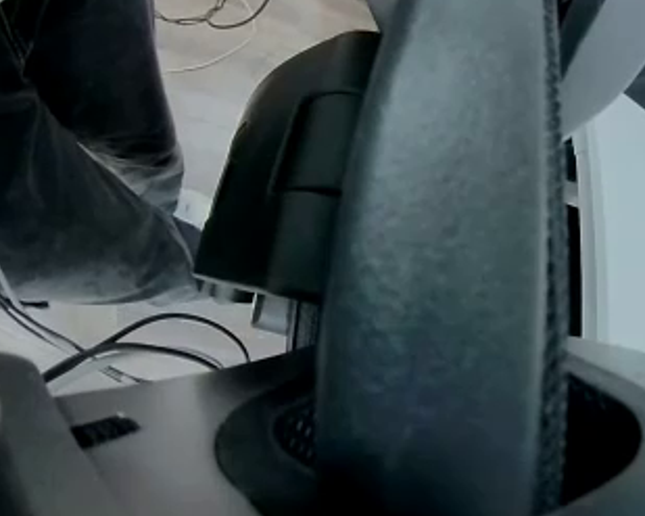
Input: distance from the point at [291, 40] to the point at [312, 36]?
A. 22 cm
B. 10 cm
Output: B. 10 cm
Input: is the point at [587, 80] closer than 3.3 cm to the camera
A. No
B. Yes
Output: A. No
Input: Ranking the point at [612, 76] and the point at [243, 51] by distance from the camera, which comes out farther?
A. the point at [243, 51]
B. the point at [612, 76]
Output: A. the point at [243, 51]
Input: How far away does the point at [226, 44] sit from the point where this was shot?
A. 266 cm
B. 1270 cm
C. 122 cm
D. 581 cm
Output: C. 122 cm
Input: Where along the depth axis is the point at [312, 36], counting from the camera?
A. 127 cm
B. 90 cm
Output: A. 127 cm
Input: Depth reading at the point at [257, 40]?
A. 33 cm
B. 64 cm
C. 124 cm
Output: C. 124 cm
Input: What's the distance to the point at [291, 40] from the camera position?
A. 545 cm
B. 126 cm
C. 1135 cm
D. 262 cm
Output: B. 126 cm
